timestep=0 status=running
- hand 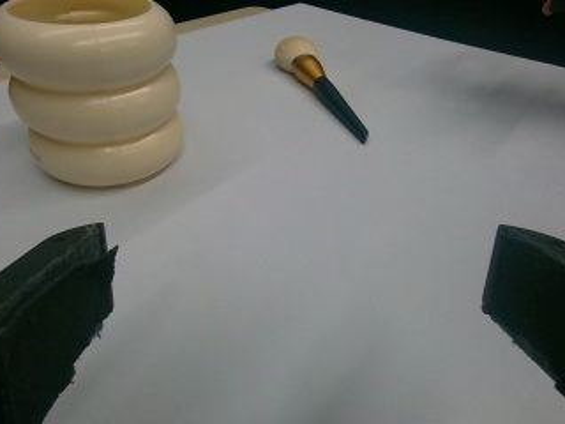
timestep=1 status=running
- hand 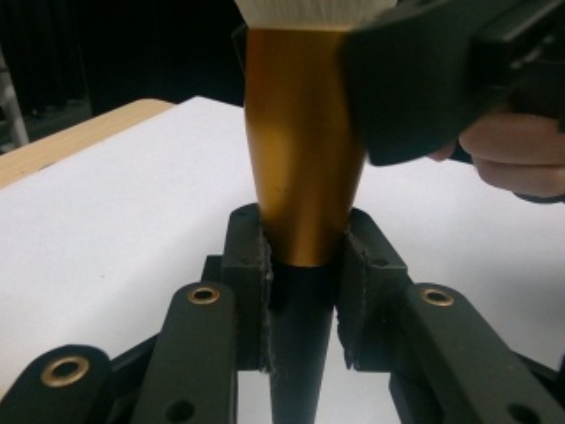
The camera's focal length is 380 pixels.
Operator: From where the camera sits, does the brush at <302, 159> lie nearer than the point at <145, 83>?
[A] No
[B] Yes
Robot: [B]
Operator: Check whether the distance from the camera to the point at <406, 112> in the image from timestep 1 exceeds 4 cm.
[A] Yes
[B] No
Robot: [A]
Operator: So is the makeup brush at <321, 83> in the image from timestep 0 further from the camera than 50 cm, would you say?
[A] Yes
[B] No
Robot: [B]
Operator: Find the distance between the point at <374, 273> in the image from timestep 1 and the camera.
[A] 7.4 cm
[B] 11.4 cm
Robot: [A]
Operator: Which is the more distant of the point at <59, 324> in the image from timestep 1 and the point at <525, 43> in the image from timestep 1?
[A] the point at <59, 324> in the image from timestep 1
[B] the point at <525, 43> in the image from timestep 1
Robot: [A]
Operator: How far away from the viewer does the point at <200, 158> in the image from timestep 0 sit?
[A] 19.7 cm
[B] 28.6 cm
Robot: [B]
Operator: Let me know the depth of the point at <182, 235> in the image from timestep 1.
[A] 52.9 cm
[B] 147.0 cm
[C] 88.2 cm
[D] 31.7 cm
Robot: [D]
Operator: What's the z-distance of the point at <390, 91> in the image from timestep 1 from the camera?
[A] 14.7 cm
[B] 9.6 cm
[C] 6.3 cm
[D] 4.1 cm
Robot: [C]
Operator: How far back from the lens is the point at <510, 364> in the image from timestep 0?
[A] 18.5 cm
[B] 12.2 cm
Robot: [A]
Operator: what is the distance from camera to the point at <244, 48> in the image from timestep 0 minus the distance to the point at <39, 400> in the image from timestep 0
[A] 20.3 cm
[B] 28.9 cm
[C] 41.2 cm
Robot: [C]
